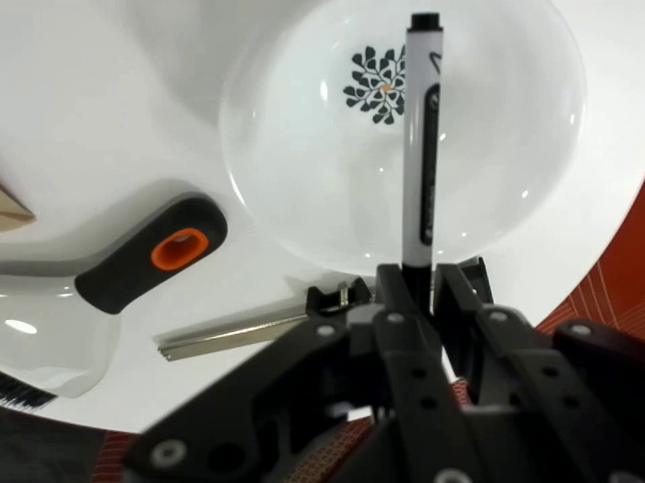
Looking through the camera, the marker seen at (421,154) is about 13.8 cm away.
As the crow flies, the bowl seen at (296,161) to the spot at (210,238) is 7.3 cm.
The distance between the lens and the bowl seen at (296,161) is 25.3 cm.
The estimated depth of the spot at (119,398) from the camera is 44.5 cm.
Of the spot at (475,416) and the spot at (263,94), the camera is farther from the spot at (263,94).
The estimated depth of the spot at (216,49) from the camera is 23.6 cm.
